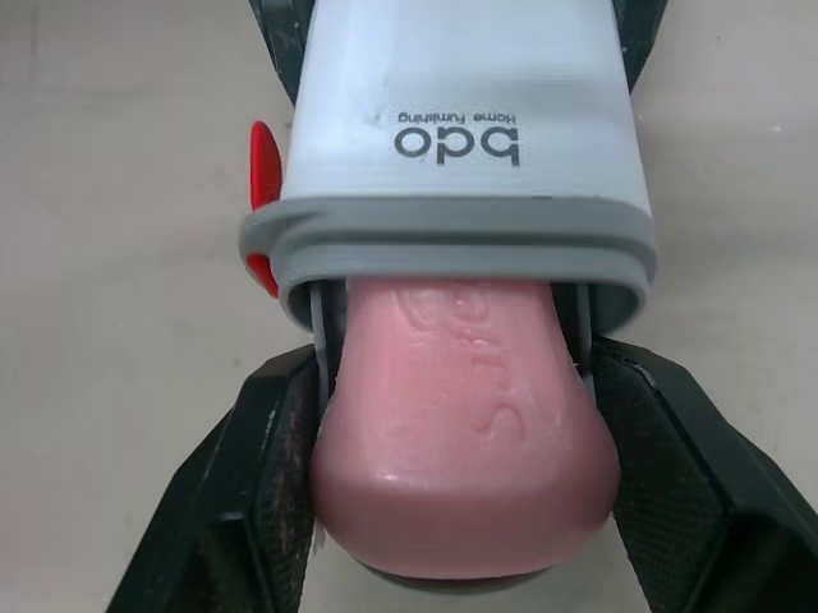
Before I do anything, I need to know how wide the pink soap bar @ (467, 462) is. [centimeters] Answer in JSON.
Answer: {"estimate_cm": 4.5}
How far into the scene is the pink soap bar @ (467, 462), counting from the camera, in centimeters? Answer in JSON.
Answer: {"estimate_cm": 7.0}
